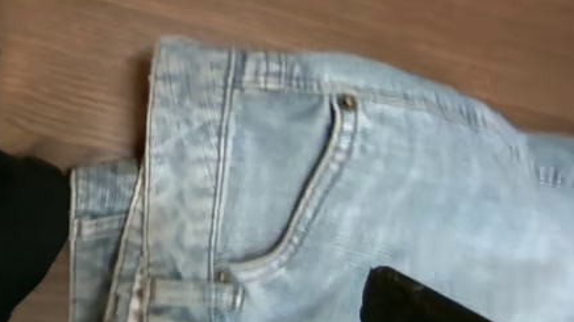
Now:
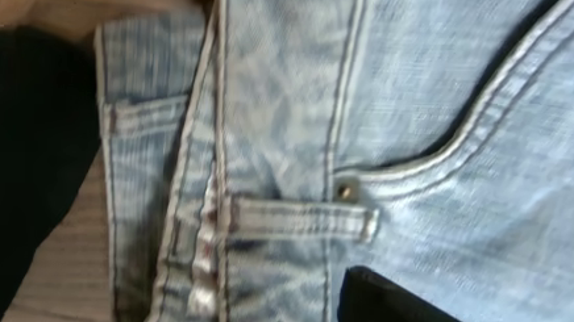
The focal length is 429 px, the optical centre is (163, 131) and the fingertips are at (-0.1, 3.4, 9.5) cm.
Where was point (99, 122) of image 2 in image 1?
[69, 228]
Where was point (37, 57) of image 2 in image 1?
[35, 176]
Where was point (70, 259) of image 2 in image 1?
[38, 321]
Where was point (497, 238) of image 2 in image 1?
[310, 308]
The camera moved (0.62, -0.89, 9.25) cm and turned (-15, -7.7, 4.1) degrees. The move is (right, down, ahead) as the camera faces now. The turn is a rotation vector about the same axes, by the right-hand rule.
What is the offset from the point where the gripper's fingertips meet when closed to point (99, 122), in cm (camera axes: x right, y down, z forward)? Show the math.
In image 1: (69, 228)
Lens distortion: small
With the camera's turn undone = (69, 228) rotated by (15, 7.7, -4.1) degrees = (133, 117)
Disparity in x = 133 - 99 = 34 px
Pixels from centre = 133 - 163 = -30 px
Depth = (focal length · move right - pixels from centre · move ahead) / disparity = (429 · 0.62 - (-30) · 9.25) / 34 = (265.98 - (-277.5)) / 34 = 543.48 / 34 = 16.0 cm
Right of the camera = (x - centre x) · depth / focal length = (99 - 163) · 16.0 / 429 = -2.4 cm
Down from the camera = (y - centre y) · depth / focal length = (122 - 131) · 16.0 / 429 = -0.3 cm
From the fingertips = (right, down, depth) - fingertips = (-2.4, -0.3, 16.0) - (-0.1, 3.4, 9.5) = (-2.3, -3.7, 6.5) cm
Between the fingers? no
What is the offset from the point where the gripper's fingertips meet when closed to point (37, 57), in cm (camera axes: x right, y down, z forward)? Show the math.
In image 1: (35, 176)
Lens distortion: small
With the camera's turn undone = (35, 176) rotated by (15, 7.7, -4.1) degrees = (95, 70)
Disparity in x = 95 - 37 = 58 px
Pixels from centre = 95 - 163 = -68 px
Depth = (focal length · move right - pixels from centre · move ahead) / disparity = (429 · 0.62 - (-68) · 9.25) / 58 = (265.98 - (-629)) / 58 = 894.98 / 58 = 15.4 cm
Right of the camera = (x - centre x) · depth / focal length = (37 - 163) · 15.4 / 429 = -4.5 cm
Down from the camera = (y - centre y) · depth / focal length = (57 - 131) · 15.4 / 429 = -2.7 cm
From the fingertips = (right, down, depth) - fingertips = (-4.5, -2.7, 15.4) - (-0.1, 3.4, 9.5) = (-4.4, -6.1, 5.9) cm
Between the fingers? no
